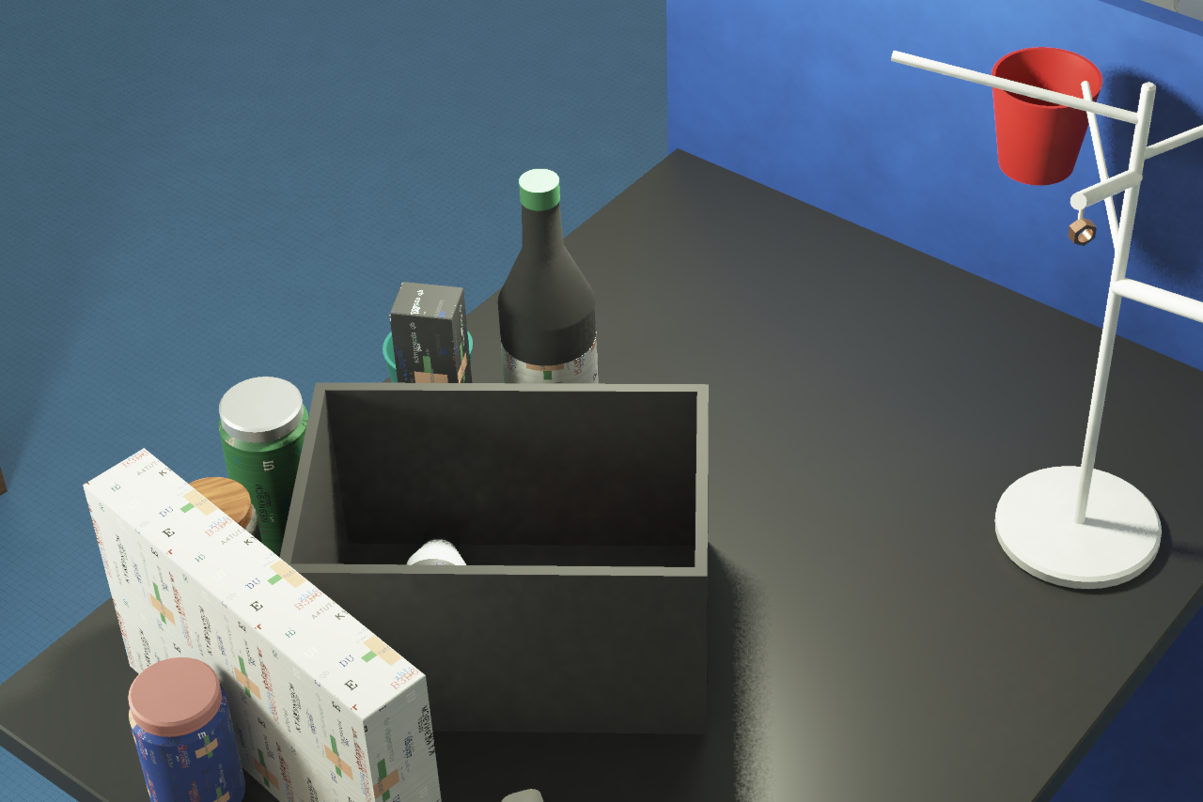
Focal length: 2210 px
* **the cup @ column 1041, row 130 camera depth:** 1.7 meters
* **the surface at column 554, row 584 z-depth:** 1.5 meters
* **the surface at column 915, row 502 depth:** 1.8 meters
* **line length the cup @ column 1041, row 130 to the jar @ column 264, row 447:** 0.7 meters
